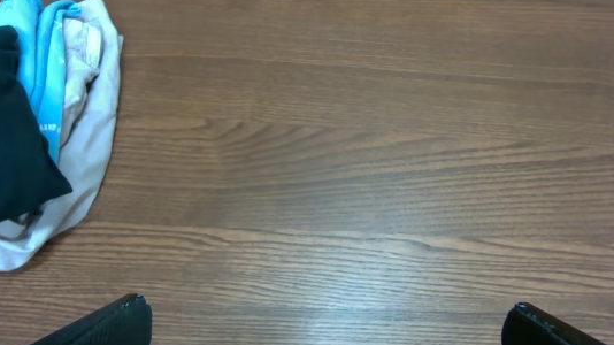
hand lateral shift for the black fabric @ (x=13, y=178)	217 mm left.
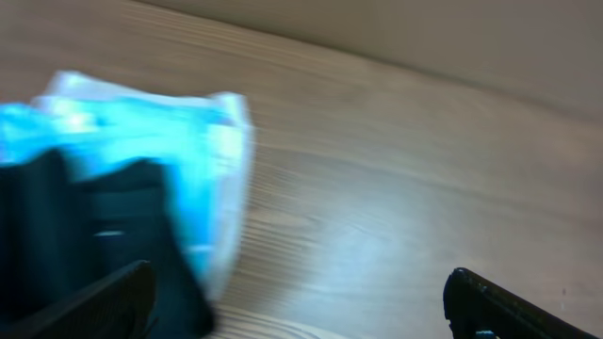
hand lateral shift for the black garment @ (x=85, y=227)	201 mm left.
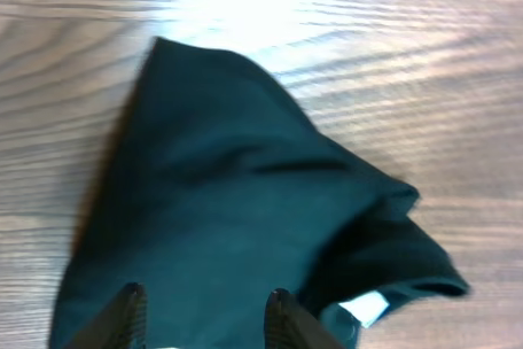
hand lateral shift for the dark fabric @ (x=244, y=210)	24 mm right.
